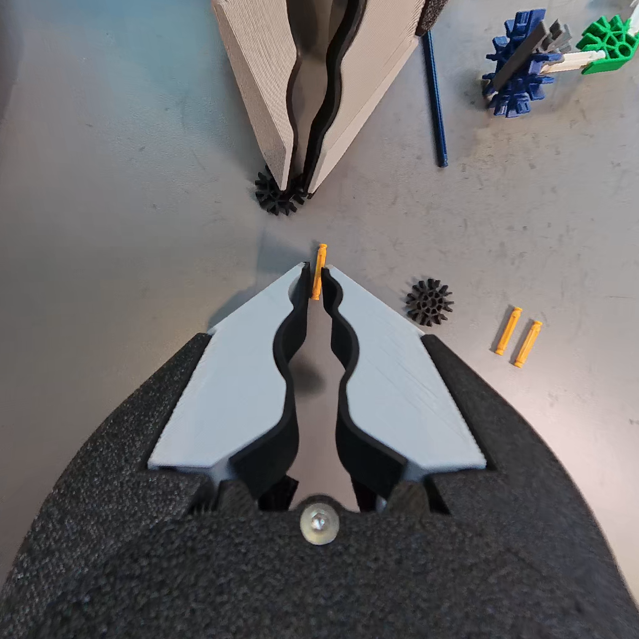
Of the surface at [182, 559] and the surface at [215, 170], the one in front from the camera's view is the surface at [182, 559].
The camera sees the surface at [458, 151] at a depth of 0.16 m.
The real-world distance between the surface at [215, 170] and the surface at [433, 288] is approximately 0.11 m.
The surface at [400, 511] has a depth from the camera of 0.06 m.
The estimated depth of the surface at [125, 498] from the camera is 0.06 m.
